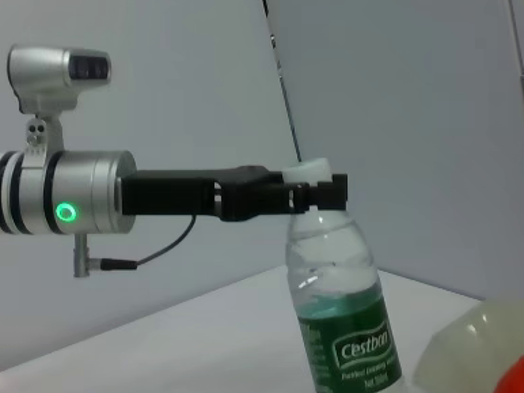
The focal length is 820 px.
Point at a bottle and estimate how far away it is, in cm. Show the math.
Position in the image: (334, 284)
Edge pixels: (303, 336), (387, 315)
Span in the image = √((387 - 303)² + (336 - 315)²) = 87 px
True span ≈ 5.7 cm
Distance = focal length × true span / span in the image = 820 × 5.7 / 87 = 53.7 cm
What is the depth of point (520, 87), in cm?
66.2
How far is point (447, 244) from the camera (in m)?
0.80
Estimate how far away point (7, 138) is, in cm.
88.8
